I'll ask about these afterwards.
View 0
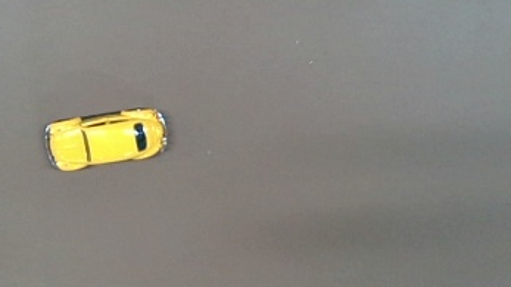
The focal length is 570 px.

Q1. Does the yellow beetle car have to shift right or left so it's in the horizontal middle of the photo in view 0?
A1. right

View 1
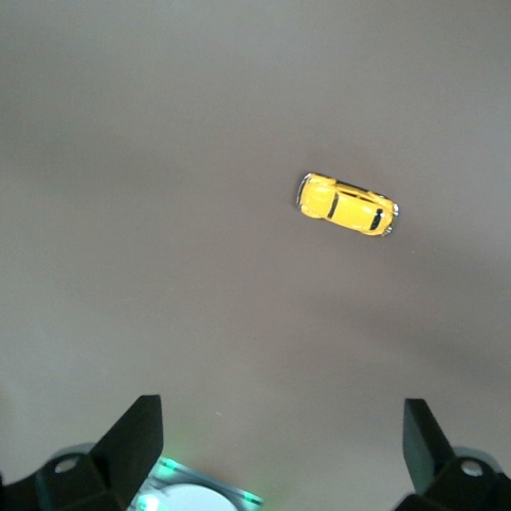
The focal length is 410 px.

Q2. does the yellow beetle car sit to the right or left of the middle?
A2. right

